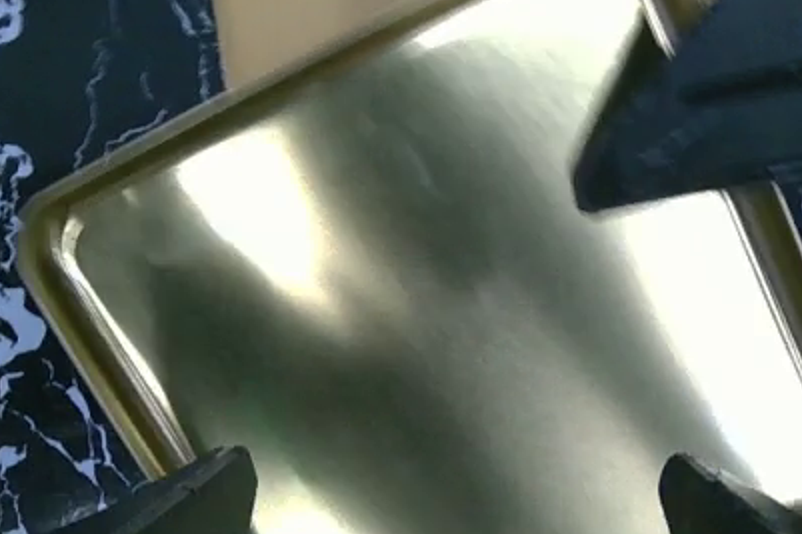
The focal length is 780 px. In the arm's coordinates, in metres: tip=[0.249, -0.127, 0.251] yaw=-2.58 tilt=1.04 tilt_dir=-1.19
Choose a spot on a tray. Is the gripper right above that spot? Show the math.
Tray: pixel (343, 273)
Going straight down, the gripper lands at: (385, 479)
Offset right in the image ≈ -0.015 m
Offset up in the image ≈ 0.055 m
Image right, in the arm's axes = (cos(yaw), sin(yaw)) = (cos(-2.58), sin(-2.58)) = (-0.846, -0.533)
Image up, in the arm's axes = (-sin(yaw), cos(yaw)) = (0.533, -0.846)
Move = offset right × image right + offset up × image up = -0.015 × (-0.846, -0.533) + 0.055 × (0.533, -0.846) = (0.042, -0.039) m
Goal = tip + move = (0.249, -0.127) + (0.042, -0.039) = (0.291, -0.166) m
Length of the move = √(0.042² + (-0.039)²) = 0.057 m
Lined up (within 0.02 m)? 0.057 ≥ 0.02, so no
